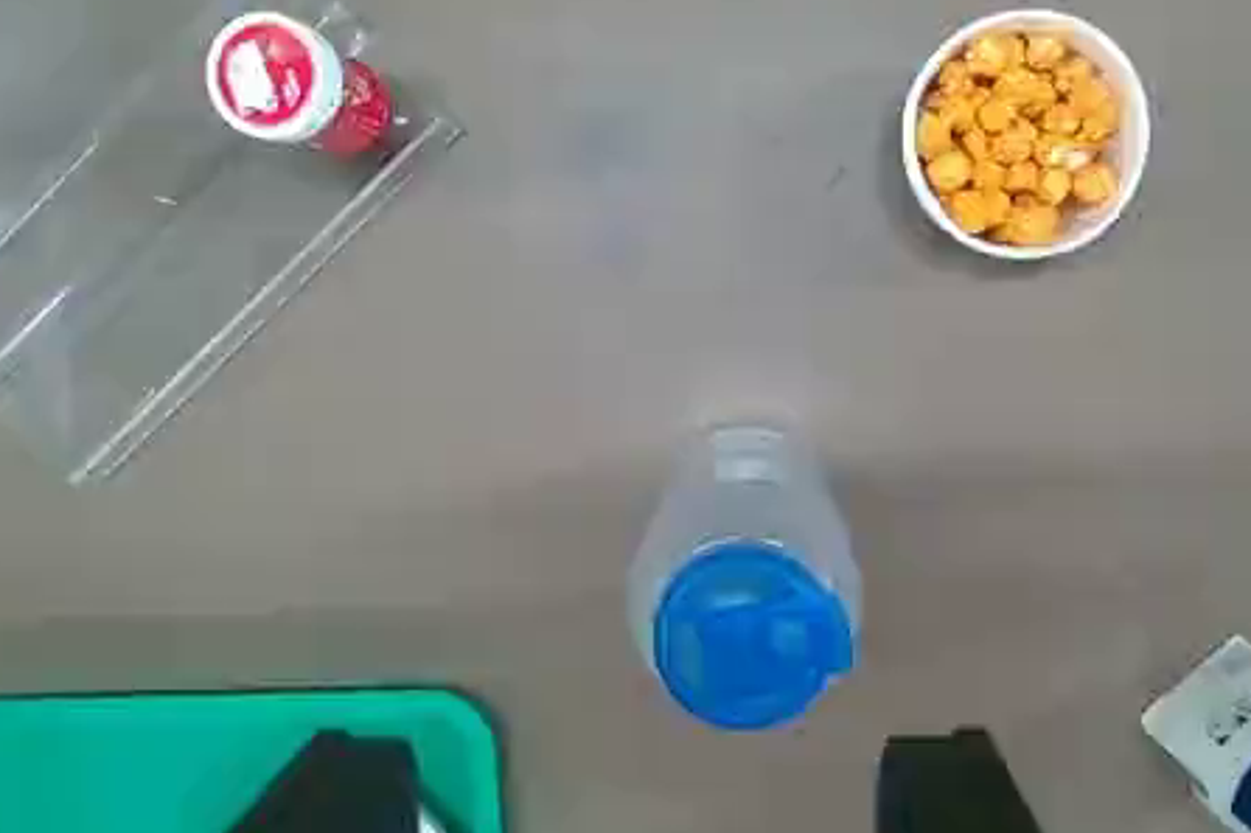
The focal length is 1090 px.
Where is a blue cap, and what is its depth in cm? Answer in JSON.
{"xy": [750, 635], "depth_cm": 36.1}
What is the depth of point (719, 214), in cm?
58.8
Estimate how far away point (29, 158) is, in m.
0.594
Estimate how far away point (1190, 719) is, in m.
0.575
